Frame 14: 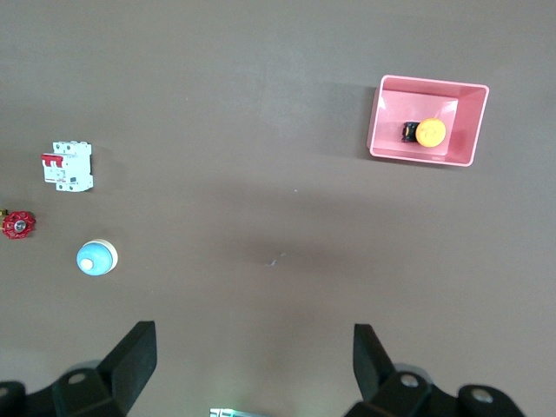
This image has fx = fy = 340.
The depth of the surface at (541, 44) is nineteen inches.
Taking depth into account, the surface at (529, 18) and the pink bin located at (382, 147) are eleven inches apart.
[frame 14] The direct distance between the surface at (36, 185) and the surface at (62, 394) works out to twenty-four inches.
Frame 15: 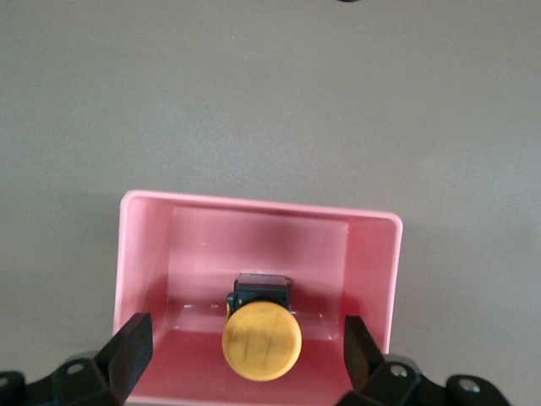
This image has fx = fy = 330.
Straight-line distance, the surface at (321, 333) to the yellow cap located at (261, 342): four inches.
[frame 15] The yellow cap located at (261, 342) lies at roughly six inches from the camera.
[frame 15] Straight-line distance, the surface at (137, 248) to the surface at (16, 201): five inches.
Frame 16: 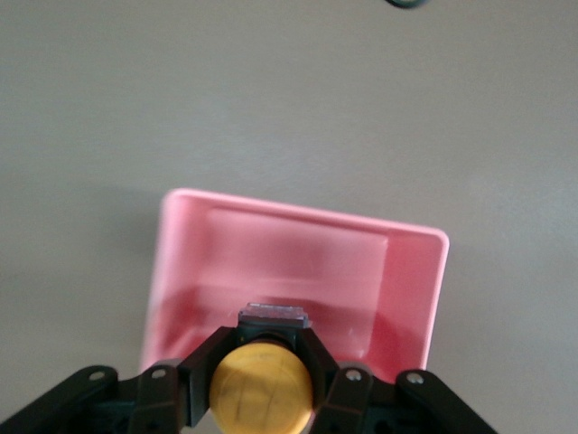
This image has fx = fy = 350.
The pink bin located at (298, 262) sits ten inches from the camera.
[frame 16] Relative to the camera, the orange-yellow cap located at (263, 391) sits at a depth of five inches.
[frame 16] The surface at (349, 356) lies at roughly ten inches from the camera.
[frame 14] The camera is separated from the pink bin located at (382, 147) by twenty-one inches.
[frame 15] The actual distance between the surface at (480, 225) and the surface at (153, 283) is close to nine inches.
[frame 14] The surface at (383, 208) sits twenty-two inches from the camera.
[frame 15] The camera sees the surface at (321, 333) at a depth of ten inches.
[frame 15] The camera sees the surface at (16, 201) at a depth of nine inches.
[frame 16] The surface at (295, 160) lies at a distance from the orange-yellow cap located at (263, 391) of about six inches.
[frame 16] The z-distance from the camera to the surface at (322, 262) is ten inches.
